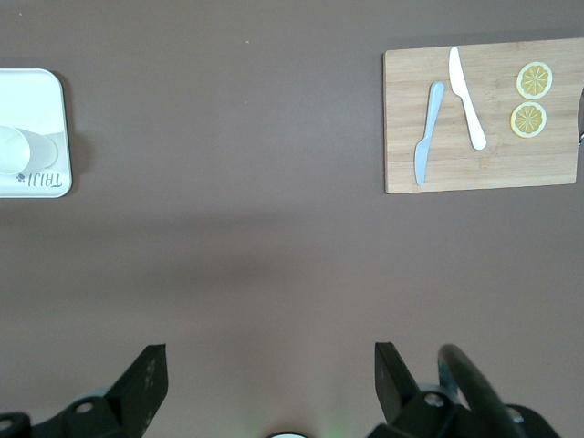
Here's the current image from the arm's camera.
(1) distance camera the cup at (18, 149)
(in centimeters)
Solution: 61.1 centimeters.
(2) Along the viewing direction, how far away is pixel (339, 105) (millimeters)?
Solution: 610 millimeters.
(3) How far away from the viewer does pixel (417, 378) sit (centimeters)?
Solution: 69.1 centimeters.
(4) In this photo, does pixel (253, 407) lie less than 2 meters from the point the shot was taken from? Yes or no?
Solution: Yes.
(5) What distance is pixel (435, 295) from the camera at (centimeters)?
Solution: 66.2 centimeters.
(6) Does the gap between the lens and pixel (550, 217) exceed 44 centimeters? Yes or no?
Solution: Yes.
